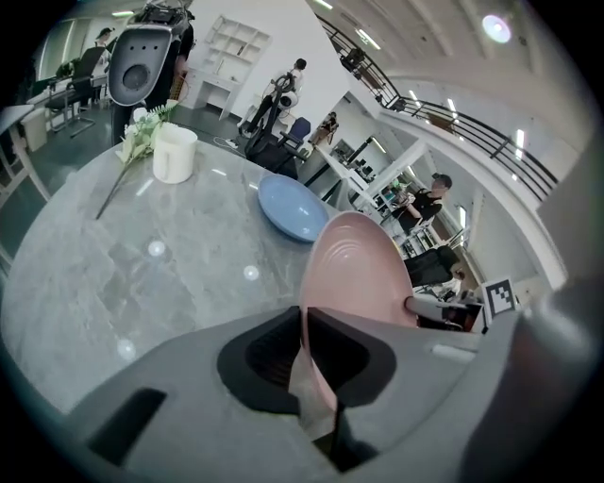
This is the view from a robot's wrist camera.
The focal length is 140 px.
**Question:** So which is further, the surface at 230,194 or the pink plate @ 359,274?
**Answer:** the surface at 230,194

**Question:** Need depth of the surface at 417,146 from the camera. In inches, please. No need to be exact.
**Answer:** around 94 in

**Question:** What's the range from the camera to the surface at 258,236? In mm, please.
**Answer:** around 296 mm

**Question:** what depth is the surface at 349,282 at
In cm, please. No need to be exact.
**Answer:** around 16 cm

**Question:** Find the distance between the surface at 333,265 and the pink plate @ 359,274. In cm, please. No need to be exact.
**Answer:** around 5 cm

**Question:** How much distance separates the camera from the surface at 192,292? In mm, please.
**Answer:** around 167 mm

